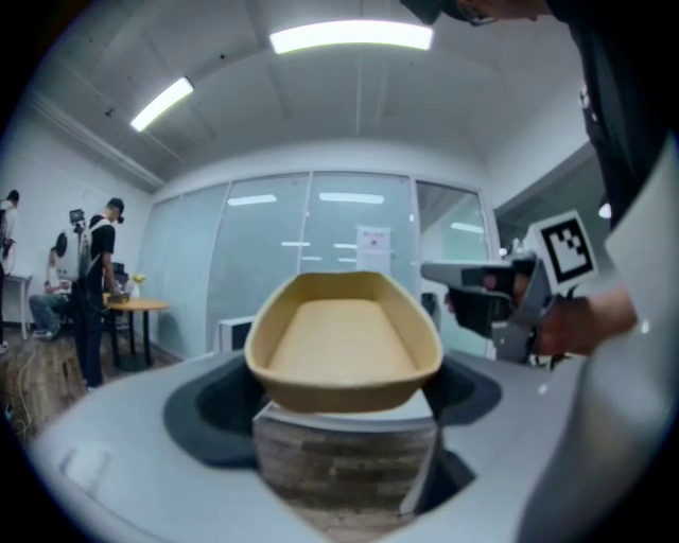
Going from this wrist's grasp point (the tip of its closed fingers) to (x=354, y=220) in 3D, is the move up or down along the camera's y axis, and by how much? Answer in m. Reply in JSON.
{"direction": "up", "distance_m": 0.546}

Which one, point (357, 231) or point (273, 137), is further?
point (273, 137)

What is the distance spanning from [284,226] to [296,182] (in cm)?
51.8

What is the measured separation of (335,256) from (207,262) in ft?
4.689

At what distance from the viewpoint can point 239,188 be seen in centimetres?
157.7

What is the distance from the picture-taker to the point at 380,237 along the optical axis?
4.606 ft

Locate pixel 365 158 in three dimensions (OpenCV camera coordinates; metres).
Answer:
(0.278, -1.272, 1.545)

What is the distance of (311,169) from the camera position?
1528mm

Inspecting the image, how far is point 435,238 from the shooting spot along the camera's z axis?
5.029ft

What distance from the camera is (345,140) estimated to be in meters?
1.599

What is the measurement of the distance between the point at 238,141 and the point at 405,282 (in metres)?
2.896

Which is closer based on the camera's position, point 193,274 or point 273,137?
point 193,274

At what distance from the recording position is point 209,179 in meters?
1.624

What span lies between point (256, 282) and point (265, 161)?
1.455 metres

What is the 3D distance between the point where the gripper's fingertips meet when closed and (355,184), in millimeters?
1695

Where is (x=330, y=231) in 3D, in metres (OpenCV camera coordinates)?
(-0.091, -0.378, 1.436)

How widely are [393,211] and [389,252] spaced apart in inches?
16.62

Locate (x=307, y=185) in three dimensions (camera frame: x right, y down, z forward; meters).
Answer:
(-0.346, -0.917, 1.526)

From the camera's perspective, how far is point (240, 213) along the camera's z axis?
1.524 m

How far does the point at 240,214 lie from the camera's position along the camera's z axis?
59.89 inches

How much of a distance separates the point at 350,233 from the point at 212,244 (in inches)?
59.65

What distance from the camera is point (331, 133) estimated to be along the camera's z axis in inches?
64.11

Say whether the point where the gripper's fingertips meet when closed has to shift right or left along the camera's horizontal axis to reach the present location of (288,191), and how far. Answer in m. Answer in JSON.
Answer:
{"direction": "left", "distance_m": 0.556}

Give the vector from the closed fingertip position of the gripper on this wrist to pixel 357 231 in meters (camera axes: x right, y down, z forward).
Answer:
(0.143, -0.429, 1.315)
